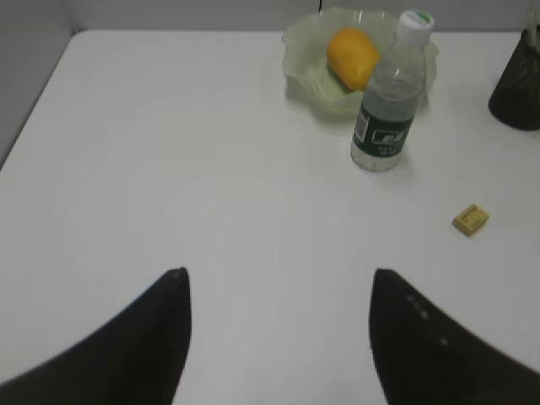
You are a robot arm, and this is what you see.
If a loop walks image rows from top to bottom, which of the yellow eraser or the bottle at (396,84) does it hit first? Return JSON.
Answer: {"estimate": "the bottle"}
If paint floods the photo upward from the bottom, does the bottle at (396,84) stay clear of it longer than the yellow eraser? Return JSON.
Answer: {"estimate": "yes"}
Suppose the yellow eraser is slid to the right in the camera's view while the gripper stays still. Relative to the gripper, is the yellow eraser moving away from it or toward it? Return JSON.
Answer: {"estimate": "away from it"}
